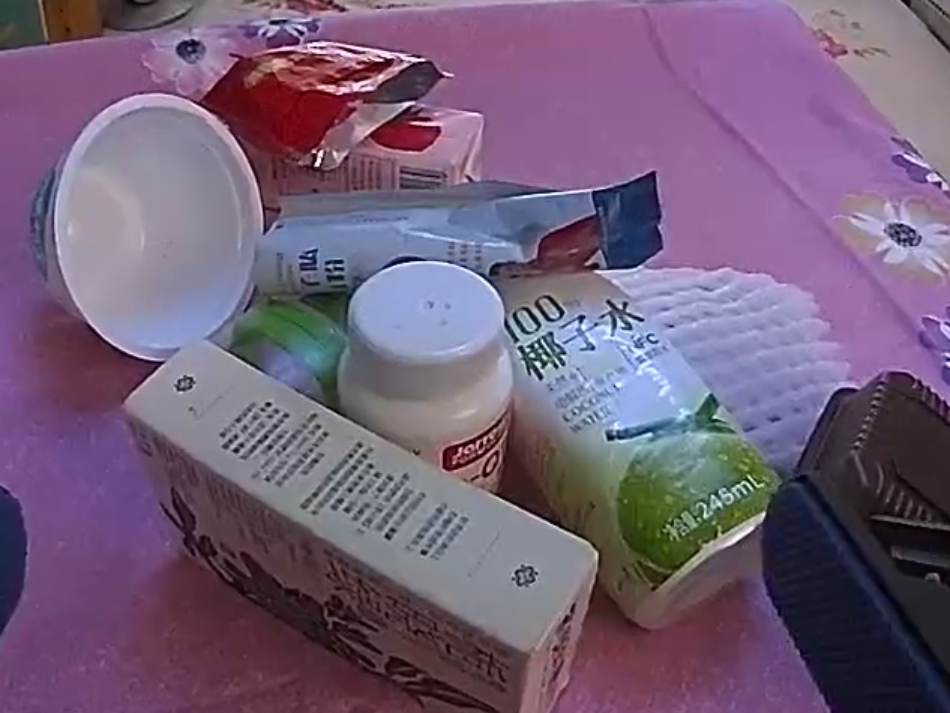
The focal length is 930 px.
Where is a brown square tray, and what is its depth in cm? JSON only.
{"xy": [901, 458], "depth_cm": 23.8}
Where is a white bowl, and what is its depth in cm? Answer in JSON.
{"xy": [150, 225], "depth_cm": 35.9}
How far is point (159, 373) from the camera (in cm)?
22.7
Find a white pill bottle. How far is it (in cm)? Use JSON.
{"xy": [428, 368], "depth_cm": 22.0}
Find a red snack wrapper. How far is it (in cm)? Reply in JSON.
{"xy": [323, 90], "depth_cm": 36.8}
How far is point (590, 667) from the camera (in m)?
0.232
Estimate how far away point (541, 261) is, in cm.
25.9
